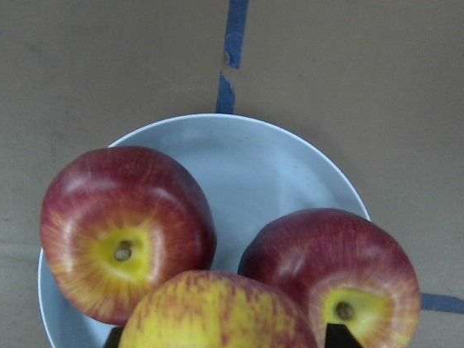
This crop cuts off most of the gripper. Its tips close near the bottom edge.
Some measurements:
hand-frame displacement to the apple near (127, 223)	left: 3.9 cm, up: 5.0 cm, back: 0.7 cm
